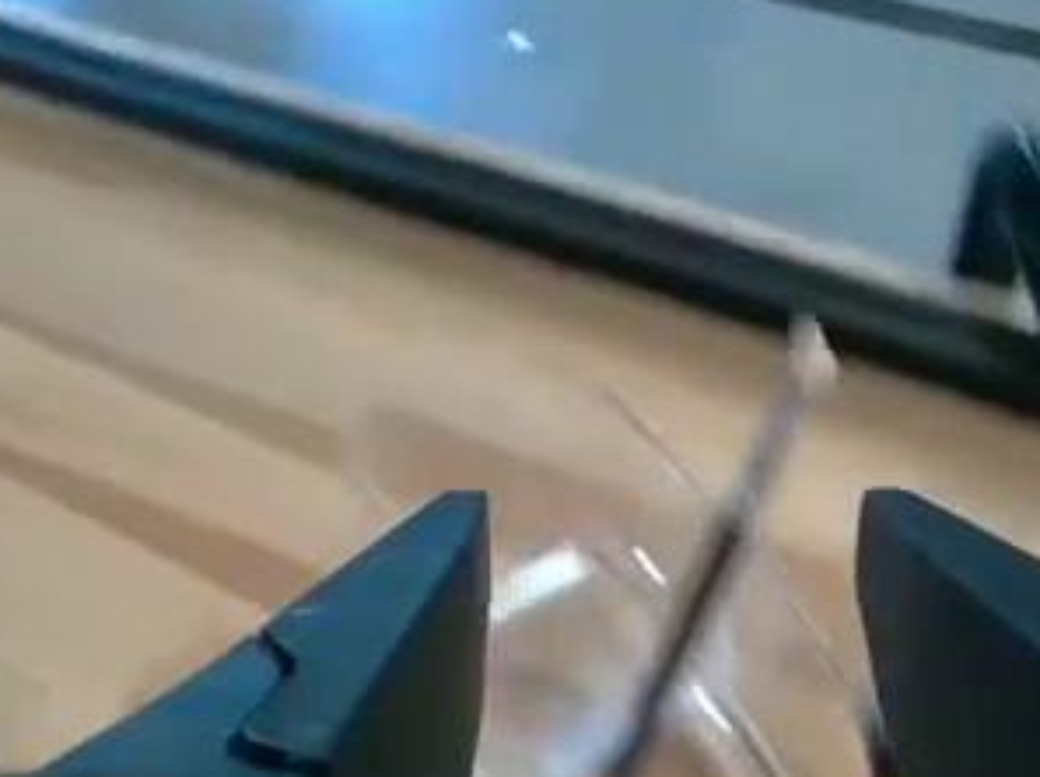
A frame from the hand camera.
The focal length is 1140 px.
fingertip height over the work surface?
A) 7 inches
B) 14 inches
A
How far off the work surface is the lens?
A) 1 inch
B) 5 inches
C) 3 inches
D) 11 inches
D
